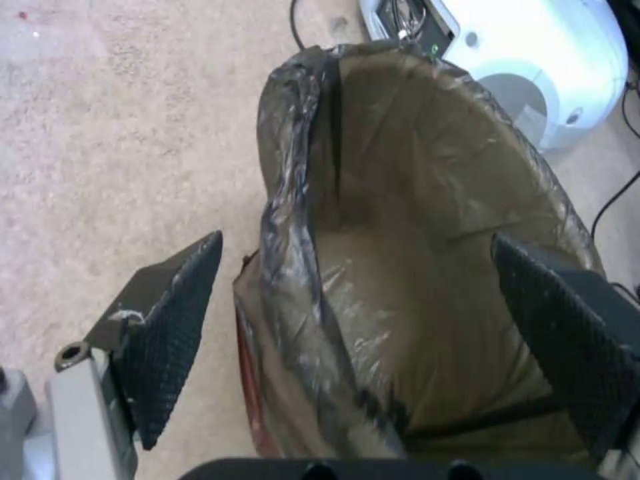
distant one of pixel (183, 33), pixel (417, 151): pixel (183, 33)
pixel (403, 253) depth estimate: 33.9 centimeters
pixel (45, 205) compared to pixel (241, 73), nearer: pixel (45, 205)
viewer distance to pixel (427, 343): 33.6 centimeters
